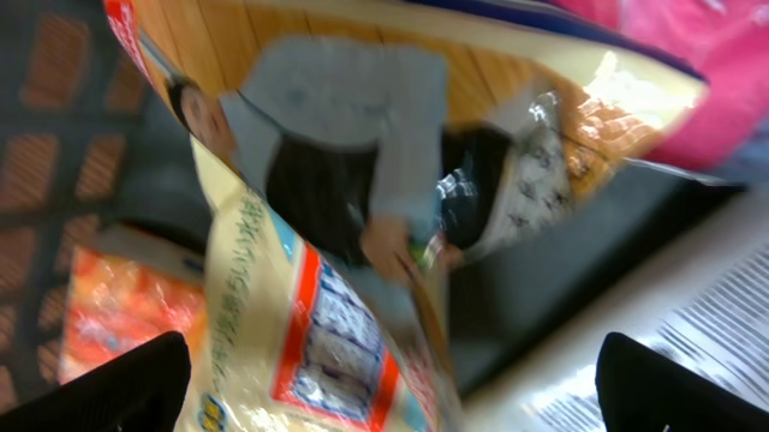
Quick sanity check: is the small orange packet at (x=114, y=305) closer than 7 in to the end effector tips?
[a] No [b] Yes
[b]
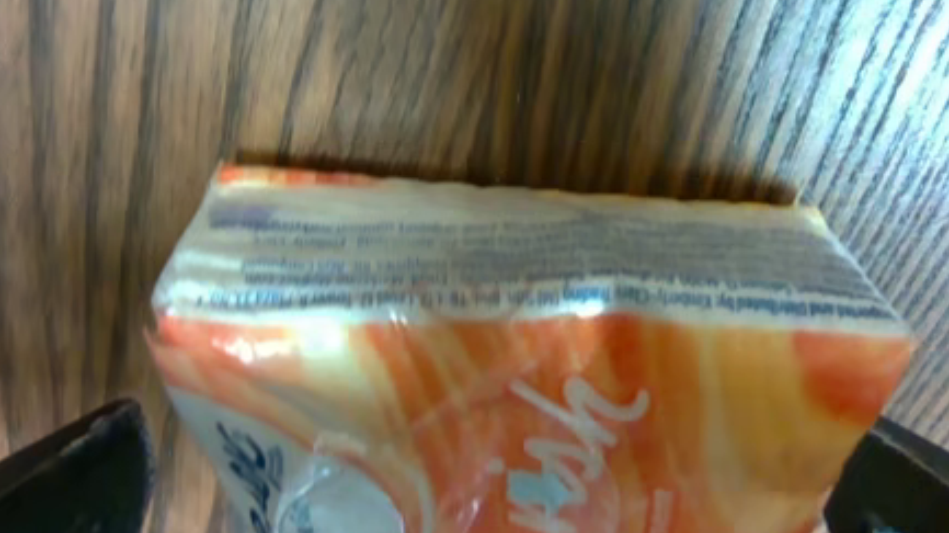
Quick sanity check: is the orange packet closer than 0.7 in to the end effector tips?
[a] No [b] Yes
[a]
